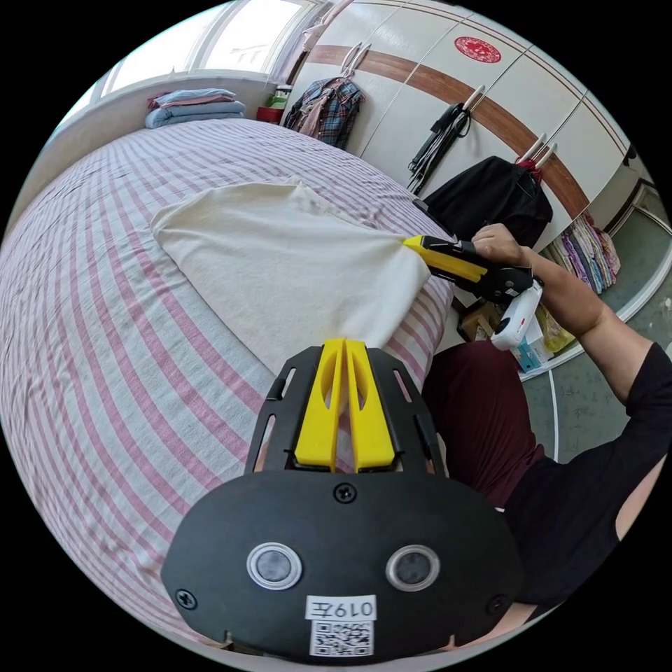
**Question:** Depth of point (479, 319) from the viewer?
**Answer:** Point (479, 319) sits about 169.1 cm away.

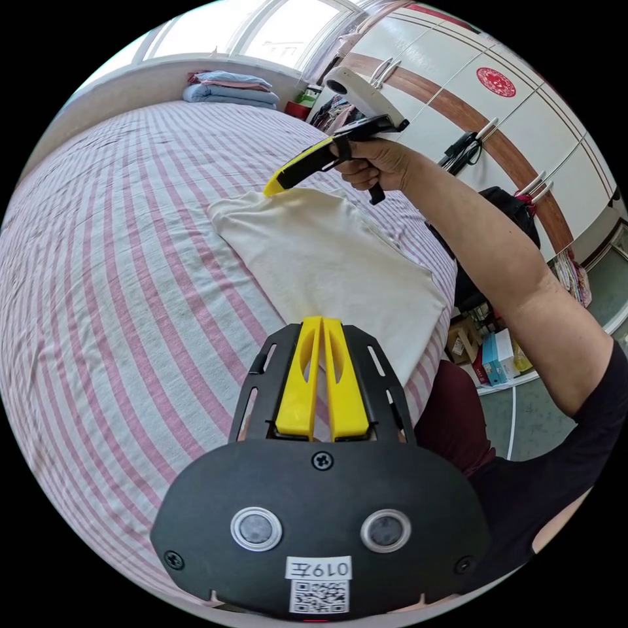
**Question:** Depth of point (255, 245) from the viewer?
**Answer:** Point (255, 245) sits about 25.6 cm away.

